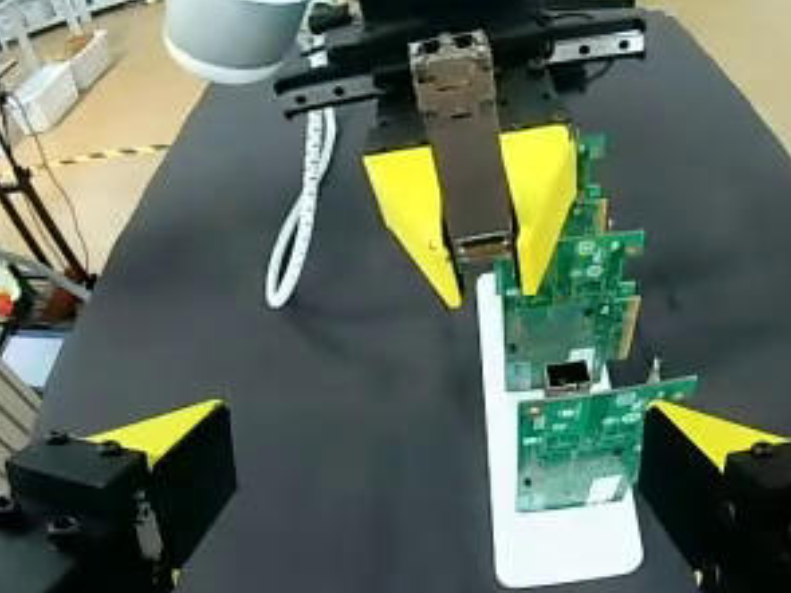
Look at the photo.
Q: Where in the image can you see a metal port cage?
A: (567, 374)
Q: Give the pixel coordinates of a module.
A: (473, 165)
